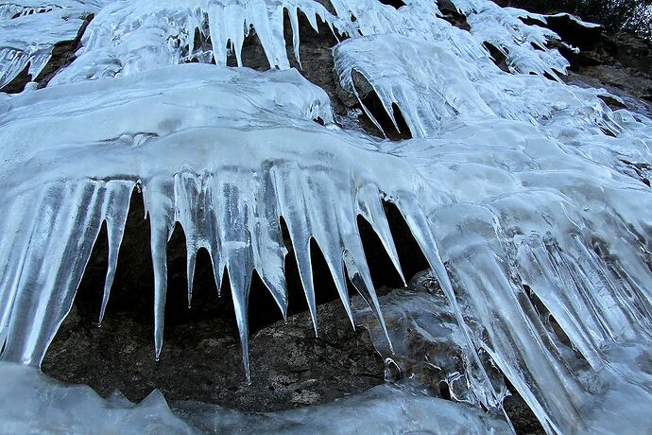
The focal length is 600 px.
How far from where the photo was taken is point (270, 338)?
1.60m

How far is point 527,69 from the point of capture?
14.5 feet

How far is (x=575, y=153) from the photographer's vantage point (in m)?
2.37

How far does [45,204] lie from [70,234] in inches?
3.5

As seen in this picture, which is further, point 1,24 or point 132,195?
point 1,24

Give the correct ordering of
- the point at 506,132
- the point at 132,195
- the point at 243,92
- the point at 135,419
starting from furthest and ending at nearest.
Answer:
the point at 506,132
the point at 243,92
the point at 132,195
the point at 135,419

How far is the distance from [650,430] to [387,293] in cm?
75

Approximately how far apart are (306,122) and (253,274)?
19.9 inches

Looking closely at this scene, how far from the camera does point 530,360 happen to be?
1333 mm

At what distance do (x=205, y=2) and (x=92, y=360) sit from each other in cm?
226

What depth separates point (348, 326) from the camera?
1629mm

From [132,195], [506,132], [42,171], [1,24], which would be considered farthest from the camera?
[1,24]

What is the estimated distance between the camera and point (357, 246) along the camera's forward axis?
54.1 inches

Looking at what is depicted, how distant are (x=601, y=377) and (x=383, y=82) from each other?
182cm

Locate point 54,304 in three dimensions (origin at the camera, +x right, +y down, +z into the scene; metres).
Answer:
(-0.52, 0.17, 1.17)

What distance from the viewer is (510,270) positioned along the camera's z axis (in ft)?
4.98

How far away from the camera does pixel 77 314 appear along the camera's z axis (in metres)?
1.62

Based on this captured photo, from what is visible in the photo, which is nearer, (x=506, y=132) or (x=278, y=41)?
(x=506, y=132)

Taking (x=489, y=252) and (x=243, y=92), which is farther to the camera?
(x=243, y=92)

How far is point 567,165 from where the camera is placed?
2.14m

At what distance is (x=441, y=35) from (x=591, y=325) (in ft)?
10.1

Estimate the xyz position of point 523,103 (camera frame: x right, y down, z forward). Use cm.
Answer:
(116, -67, 356)

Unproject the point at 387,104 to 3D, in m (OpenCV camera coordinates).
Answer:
(0.29, -0.52, 2.79)
